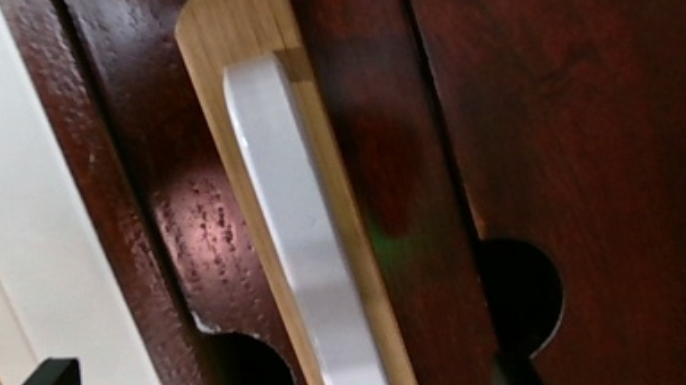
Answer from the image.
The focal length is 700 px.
the strip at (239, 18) fingertip range: 7.6 cm
Own-frame vertical end effector shift toward the handle: up
distance from camera to the handle: 15.7 cm
sideways move to the handle: 0.9 cm to the right
